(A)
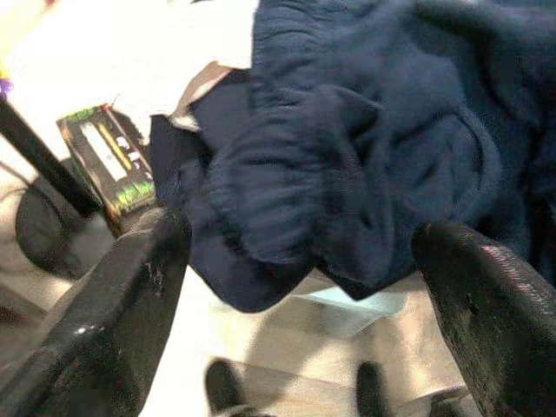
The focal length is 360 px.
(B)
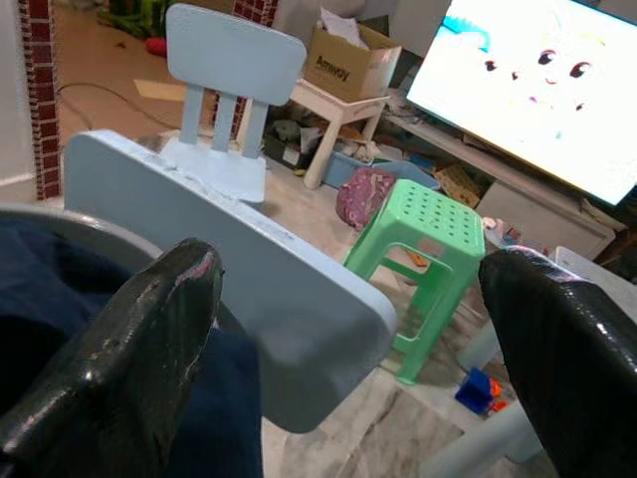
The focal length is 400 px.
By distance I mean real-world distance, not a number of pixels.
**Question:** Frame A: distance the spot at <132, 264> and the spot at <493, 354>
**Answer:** around 3 inches

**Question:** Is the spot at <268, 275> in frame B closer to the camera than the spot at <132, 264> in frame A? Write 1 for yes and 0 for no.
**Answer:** 0

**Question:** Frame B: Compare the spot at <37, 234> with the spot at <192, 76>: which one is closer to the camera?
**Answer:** the spot at <37, 234>

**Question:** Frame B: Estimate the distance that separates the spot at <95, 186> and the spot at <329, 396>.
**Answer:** around 12 inches

